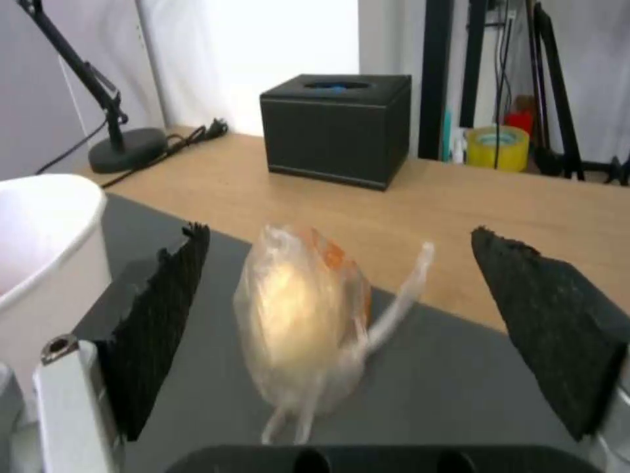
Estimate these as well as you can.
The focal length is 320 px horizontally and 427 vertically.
**Compare the depth of the point at (597,25) and the point at (290,202). Which is farther? Reply in plain English.**
Comparing how far the point at (597,25) and the point at (290,202) are from the camera, the farther is the point at (597,25).

**Is the point at (138,220) or the point at (537,138) the nearer one? Reply in plain English.**
Comparing how far the point at (138,220) and the point at (537,138) are from the camera, the nearer is the point at (138,220).

**depth check: the point at (598,208) beyond the point at (483,150)?**
no

